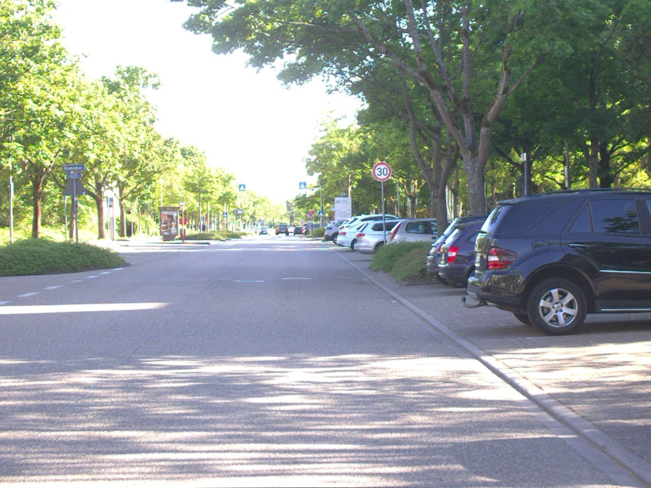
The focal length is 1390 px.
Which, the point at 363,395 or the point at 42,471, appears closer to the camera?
the point at 42,471

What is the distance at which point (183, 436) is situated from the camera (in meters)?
9.69

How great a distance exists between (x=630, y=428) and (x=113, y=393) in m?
4.59

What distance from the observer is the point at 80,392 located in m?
12.3

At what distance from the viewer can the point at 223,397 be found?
1171 centimetres

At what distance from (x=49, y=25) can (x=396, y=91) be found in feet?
37.7

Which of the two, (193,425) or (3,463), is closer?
(3,463)

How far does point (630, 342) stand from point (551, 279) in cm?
172

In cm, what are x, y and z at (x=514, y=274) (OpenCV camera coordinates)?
(235, 38, 1733)

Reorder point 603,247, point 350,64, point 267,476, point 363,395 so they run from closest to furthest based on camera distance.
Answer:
1. point 267,476
2. point 363,395
3. point 603,247
4. point 350,64

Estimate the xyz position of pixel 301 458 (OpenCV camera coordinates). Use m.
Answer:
(-0.15, 1.37, 8.98)

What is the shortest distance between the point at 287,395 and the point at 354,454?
2.99 metres

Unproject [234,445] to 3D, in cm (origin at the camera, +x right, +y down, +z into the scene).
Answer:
(-60, 133, 926)

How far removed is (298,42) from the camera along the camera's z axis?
35598 mm

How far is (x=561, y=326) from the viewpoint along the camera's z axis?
17.1m

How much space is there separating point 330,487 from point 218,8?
24.3 meters

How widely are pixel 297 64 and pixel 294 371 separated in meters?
25.9

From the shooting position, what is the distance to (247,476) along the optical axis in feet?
26.9

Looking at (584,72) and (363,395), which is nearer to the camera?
(363,395)

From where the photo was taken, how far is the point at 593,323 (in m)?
17.7

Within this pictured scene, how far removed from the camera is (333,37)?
34.3 m

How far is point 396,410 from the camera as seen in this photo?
11.1 metres

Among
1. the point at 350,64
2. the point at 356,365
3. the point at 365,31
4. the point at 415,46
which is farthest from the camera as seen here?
the point at 350,64
